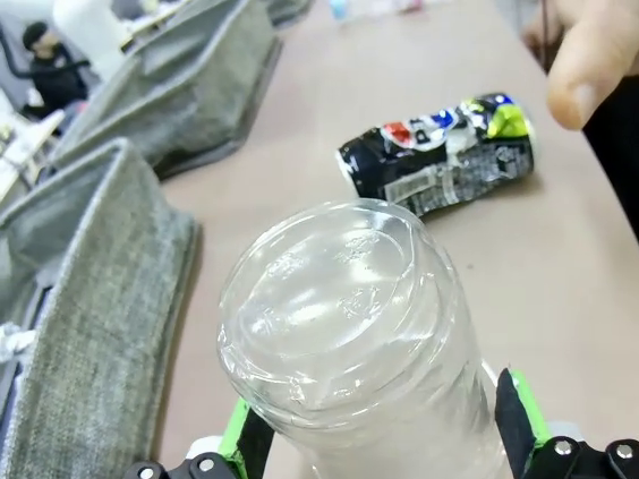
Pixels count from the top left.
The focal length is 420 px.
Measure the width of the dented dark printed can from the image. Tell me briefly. I'd say 52 mm.
